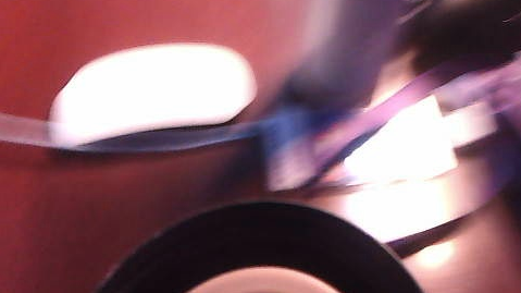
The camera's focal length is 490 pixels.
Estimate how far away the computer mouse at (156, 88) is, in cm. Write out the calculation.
True span ≈ 12.8 cm
Edge pixels: (53, 105), (252, 73)
Span in pixels = √((252 - 53)² + (105 - 73)²) = 202 px
Depth = focal length · true span / span in pixels = 490 · 12.8 / 202 = 31.0 cm
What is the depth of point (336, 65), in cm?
31.8
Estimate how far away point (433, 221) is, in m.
0.287
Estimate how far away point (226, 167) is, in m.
0.299
